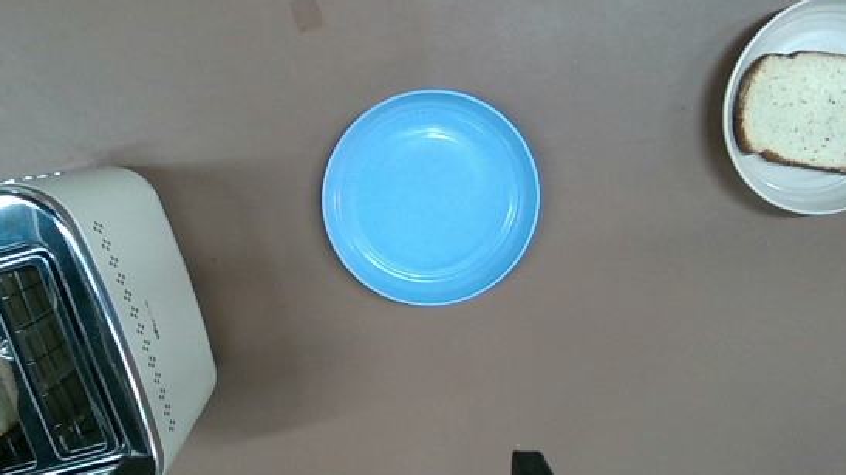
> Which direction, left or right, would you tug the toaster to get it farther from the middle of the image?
left
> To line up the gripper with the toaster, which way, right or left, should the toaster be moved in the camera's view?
right
